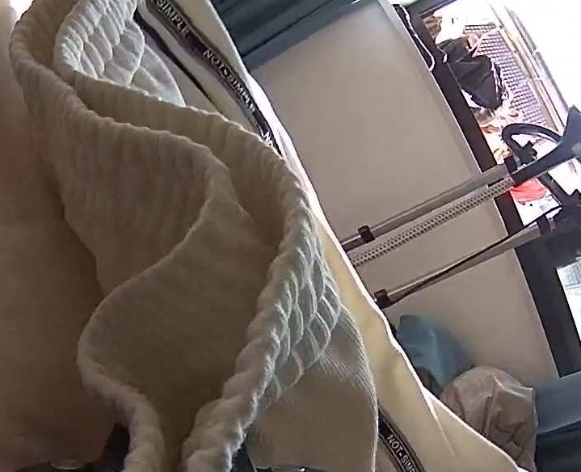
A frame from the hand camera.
<question>farther from camera: the surface at 492,397 or the surface at 47,338?</question>
<answer>The surface at 492,397.</answer>
<question>Now determine: the surface at 14,412 or the surface at 565,87, which is farther from the camera?</question>
<answer>The surface at 565,87.</answer>
<question>Give me the depth of the surface at 537,320.</question>
<answer>Around 162 cm.</answer>
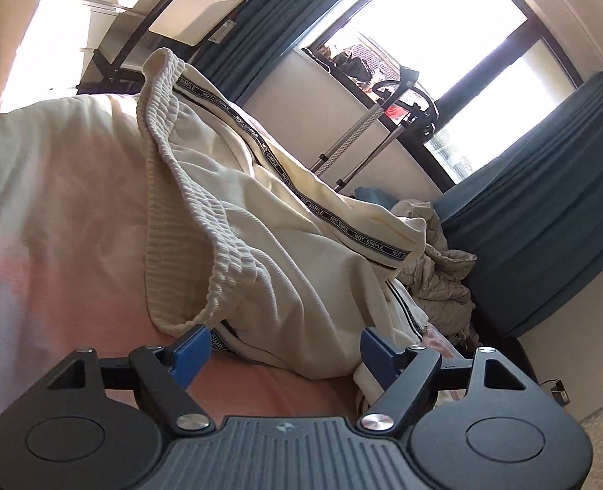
<question>farther from camera: the surface at 125,81 or the surface at 98,281?</question>
<answer>The surface at 125,81.</answer>
<question>Now determine: the surface at 238,88 or the surface at 81,299, which is farther from the camera?</question>
<answer>The surface at 238,88.</answer>
<question>Give me the depth of the surface at 88,264.</question>
<answer>Around 18 cm.</answer>
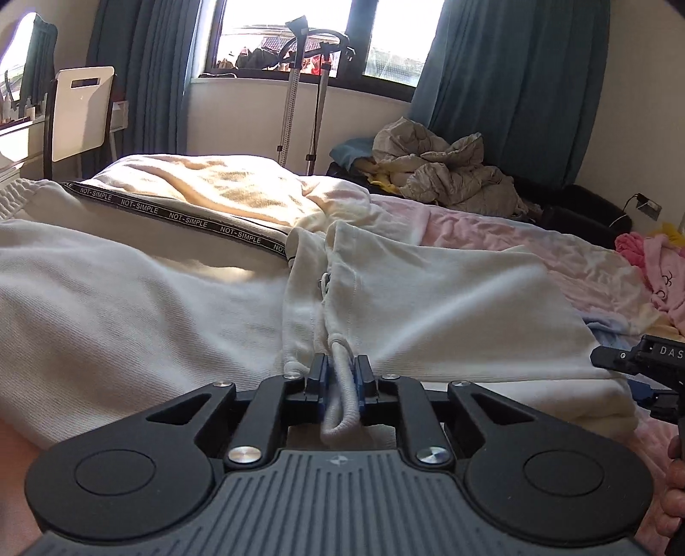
<question>farther from camera: the surface at 206,167 or the surface at 345,15?</question>
<answer>The surface at 345,15.</answer>
<question>Now determine: the surface at 475,42 or the surface at 390,200, which is farther from the camera?</question>
<answer>The surface at 475,42.</answer>
<question>Give me the depth of the surface at 280,37.</question>
<answer>Around 139 cm.</answer>
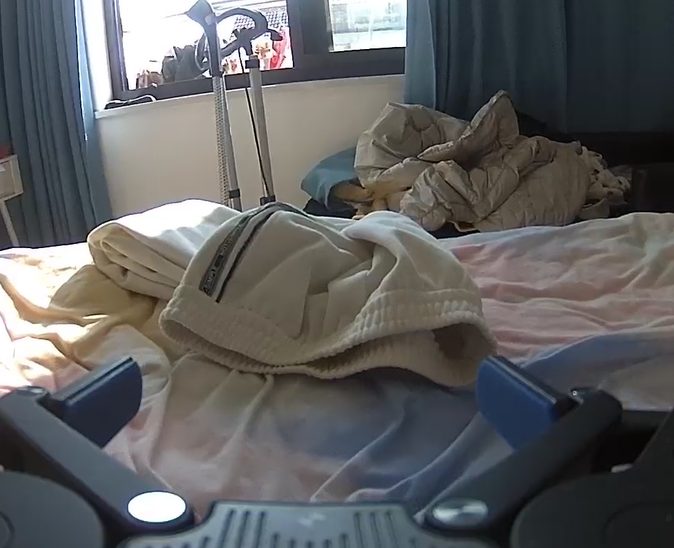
<question>farther from camera: the surface at 443,234 or the surface at 39,190?</question>
<answer>The surface at 39,190.</answer>
<question>Now determine: the surface at 495,79 or the surface at 487,130, which is farther from the camera?</question>
<answer>The surface at 495,79.</answer>
<question>Give me the depth of the surface at 374,315.</question>
<answer>Around 41 cm.</answer>
